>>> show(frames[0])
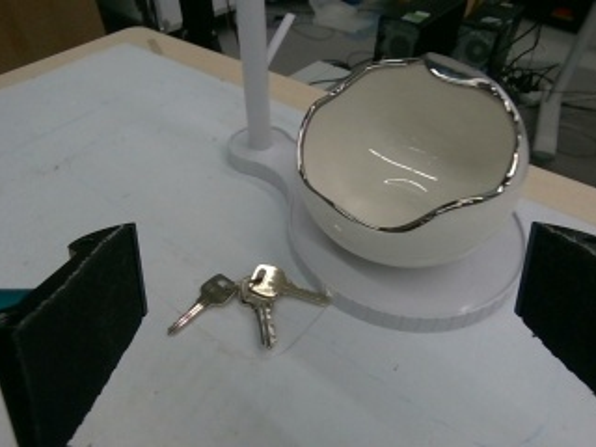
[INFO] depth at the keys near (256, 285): 0.26 metres
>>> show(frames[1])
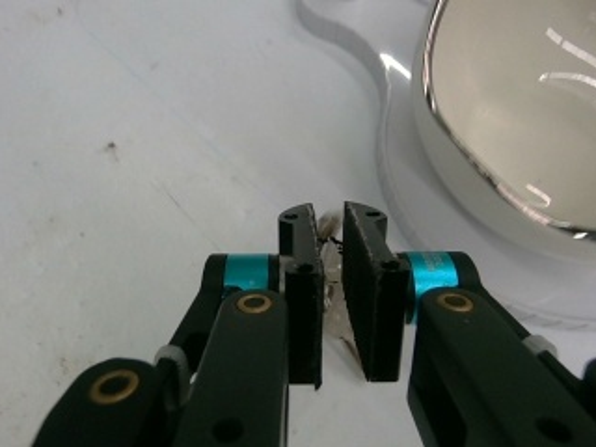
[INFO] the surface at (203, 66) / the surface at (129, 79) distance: 0.05 metres
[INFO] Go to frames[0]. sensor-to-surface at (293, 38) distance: 2.28 metres
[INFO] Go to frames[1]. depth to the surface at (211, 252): 0.20 metres
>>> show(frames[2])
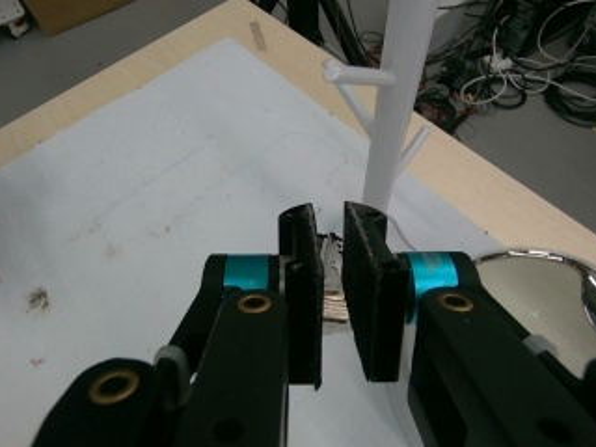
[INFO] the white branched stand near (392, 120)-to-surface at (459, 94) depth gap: 1.11 metres
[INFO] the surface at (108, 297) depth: 0.35 metres
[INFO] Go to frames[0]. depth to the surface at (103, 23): 1.67 metres
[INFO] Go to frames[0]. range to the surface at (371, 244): 0.22 metres
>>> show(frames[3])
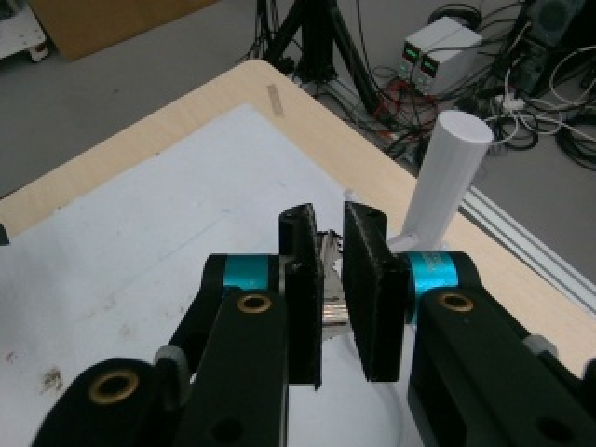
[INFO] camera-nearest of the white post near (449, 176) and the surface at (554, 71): the white post near (449, 176)
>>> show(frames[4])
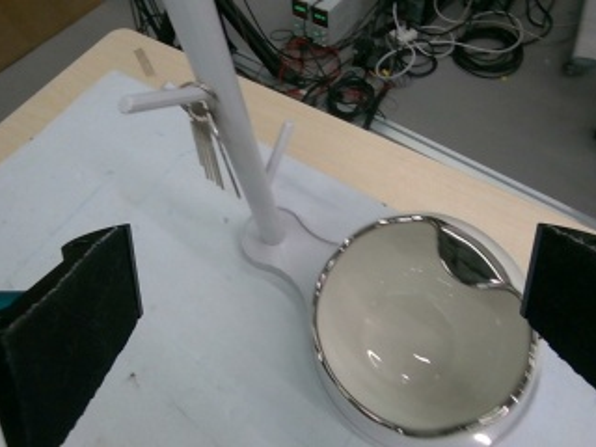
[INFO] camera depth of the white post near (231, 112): 0.21 metres
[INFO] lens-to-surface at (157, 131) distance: 0.45 metres
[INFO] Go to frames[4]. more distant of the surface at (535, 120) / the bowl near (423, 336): the surface at (535, 120)
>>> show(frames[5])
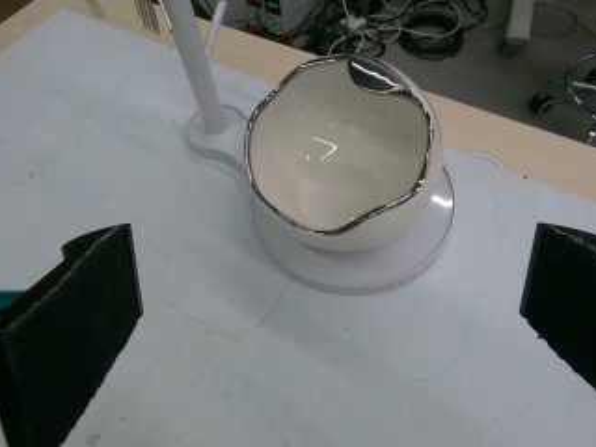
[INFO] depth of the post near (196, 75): 0.32 metres
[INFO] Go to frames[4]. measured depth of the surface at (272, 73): 1.36 metres
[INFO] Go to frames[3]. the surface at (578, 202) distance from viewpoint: 1.20 metres
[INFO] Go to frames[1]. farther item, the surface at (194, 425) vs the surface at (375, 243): the surface at (375, 243)
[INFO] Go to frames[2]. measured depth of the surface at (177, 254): 0.37 metres
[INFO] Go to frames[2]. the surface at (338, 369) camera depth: 0.31 metres
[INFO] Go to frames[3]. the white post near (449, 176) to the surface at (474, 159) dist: 0.01 metres
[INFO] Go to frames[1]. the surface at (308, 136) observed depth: 0.22 metres
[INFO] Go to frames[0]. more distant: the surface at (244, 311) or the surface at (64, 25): the surface at (64, 25)
